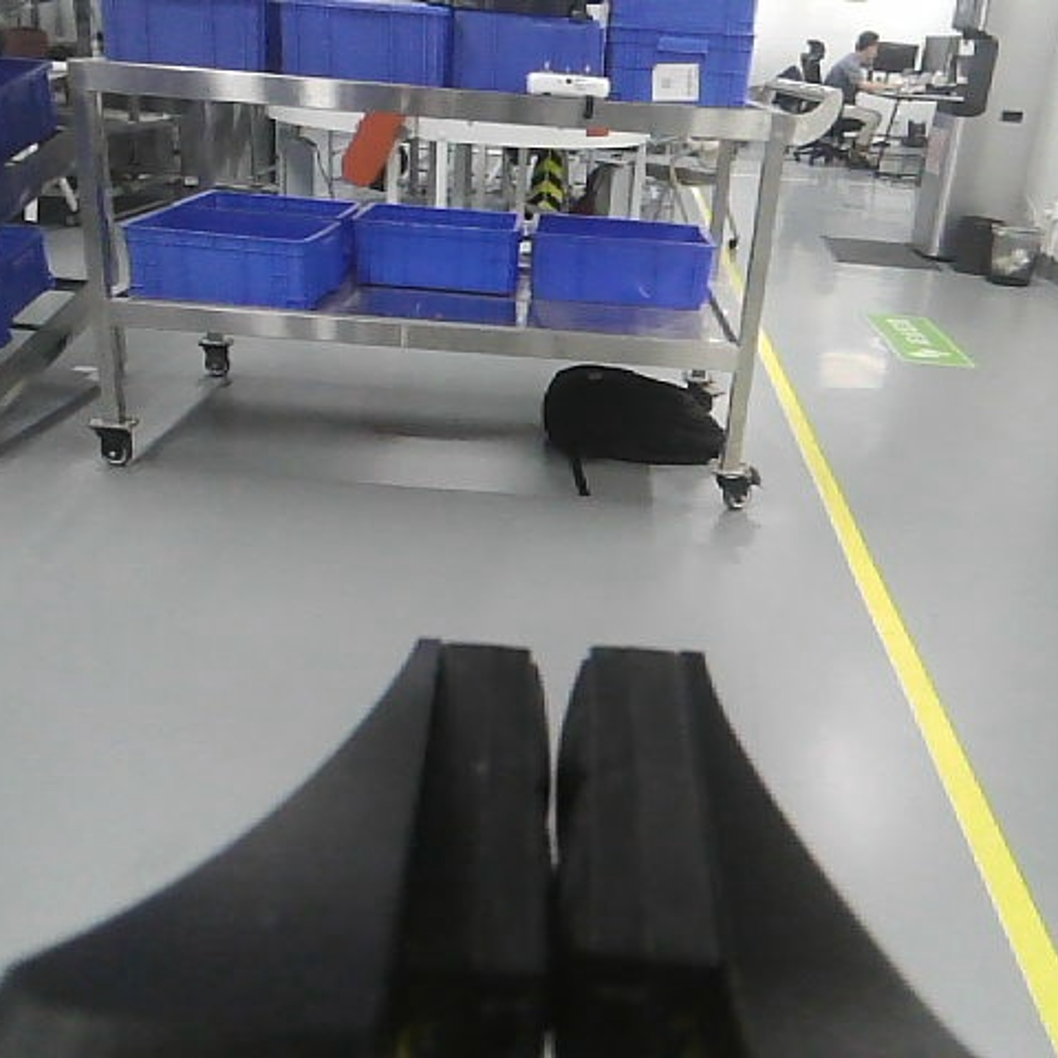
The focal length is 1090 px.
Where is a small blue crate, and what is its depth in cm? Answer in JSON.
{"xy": [225, 247], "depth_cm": 234.7}
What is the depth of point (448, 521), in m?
2.299
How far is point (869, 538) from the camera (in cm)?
237.0
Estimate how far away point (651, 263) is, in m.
2.641
